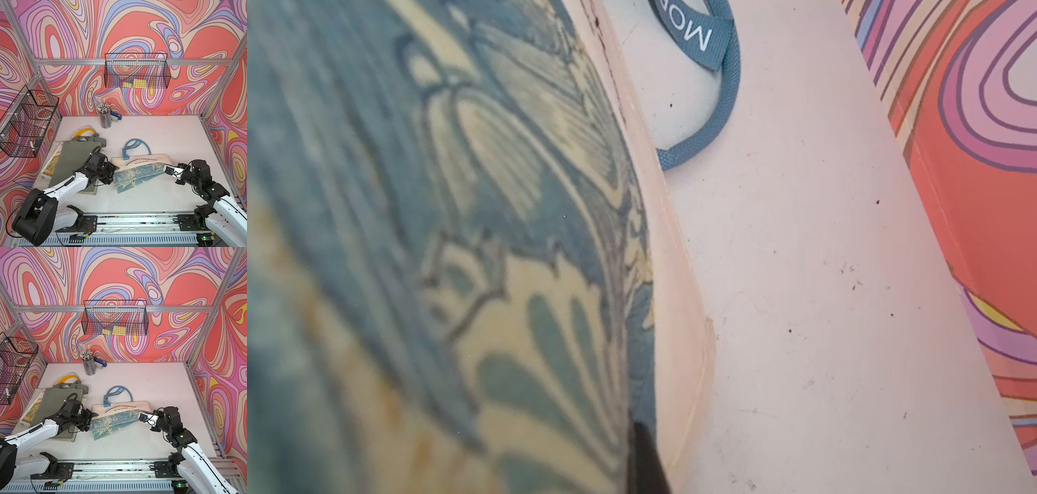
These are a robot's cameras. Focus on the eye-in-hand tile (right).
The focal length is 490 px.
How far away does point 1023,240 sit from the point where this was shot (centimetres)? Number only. 52.7
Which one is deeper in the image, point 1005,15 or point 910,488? point 1005,15
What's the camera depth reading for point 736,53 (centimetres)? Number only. 36.1
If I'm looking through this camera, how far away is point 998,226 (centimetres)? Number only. 53.8
